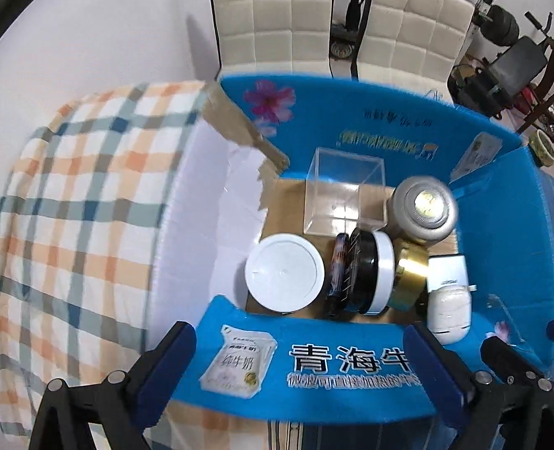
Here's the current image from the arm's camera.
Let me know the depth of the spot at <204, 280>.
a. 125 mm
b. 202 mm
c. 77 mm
b
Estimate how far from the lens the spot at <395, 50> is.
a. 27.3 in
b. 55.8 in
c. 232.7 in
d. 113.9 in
a
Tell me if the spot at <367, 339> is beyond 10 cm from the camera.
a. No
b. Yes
b
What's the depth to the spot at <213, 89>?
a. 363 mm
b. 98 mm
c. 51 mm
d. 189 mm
d
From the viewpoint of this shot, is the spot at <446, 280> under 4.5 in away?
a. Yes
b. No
b
